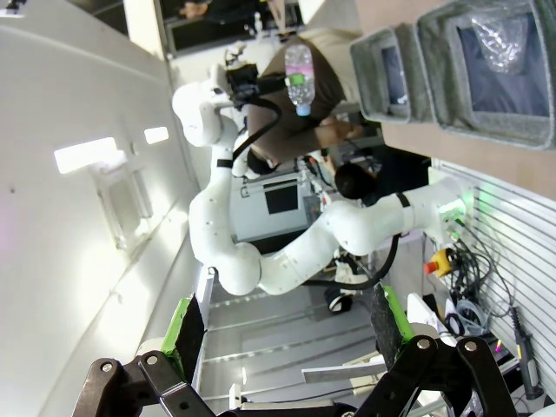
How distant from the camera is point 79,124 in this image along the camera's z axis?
7.506ft

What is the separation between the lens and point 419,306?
1036mm

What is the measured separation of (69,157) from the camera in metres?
2.075

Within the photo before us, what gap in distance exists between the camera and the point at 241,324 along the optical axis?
171.30 inches

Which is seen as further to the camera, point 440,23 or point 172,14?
point 172,14

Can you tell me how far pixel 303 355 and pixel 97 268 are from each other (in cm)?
274.1

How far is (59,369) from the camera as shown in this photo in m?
1.459

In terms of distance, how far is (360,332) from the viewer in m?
4.086

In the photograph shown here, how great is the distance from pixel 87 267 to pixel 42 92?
4.502 feet

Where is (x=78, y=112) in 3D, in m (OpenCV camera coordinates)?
(-1.733, -0.912, 2.285)

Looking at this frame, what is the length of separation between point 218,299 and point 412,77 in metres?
4.714

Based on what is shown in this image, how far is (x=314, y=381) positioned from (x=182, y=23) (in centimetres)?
659.0

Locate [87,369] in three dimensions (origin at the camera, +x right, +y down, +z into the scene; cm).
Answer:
(-131.0, 105.0, 173.1)

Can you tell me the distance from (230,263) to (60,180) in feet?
6.317

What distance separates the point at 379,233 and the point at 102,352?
2.166 metres

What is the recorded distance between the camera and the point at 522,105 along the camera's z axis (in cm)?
36.2

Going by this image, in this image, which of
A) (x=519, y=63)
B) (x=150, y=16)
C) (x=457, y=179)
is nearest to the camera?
(x=519, y=63)

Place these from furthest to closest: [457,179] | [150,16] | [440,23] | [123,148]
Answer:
1. [150,16]
2. [123,148]
3. [457,179]
4. [440,23]

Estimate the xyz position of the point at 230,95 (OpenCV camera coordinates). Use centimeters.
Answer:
(-11.1, -28.7, 71.1)

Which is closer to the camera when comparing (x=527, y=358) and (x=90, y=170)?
(x=527, y=358)

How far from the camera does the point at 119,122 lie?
3156 millimetres

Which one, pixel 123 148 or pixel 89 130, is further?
pixel 123 148

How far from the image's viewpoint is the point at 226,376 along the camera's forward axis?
11.487ft
